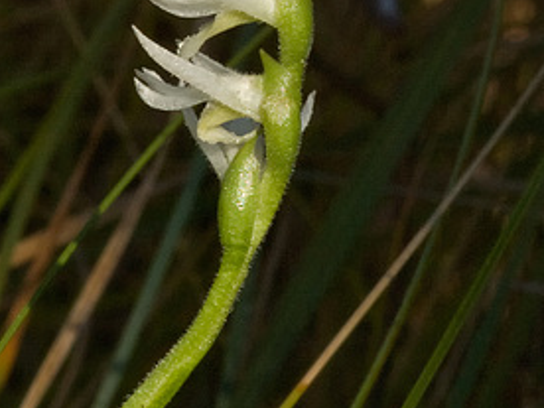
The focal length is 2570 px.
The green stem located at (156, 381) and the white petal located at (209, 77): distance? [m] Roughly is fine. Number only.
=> 0.03
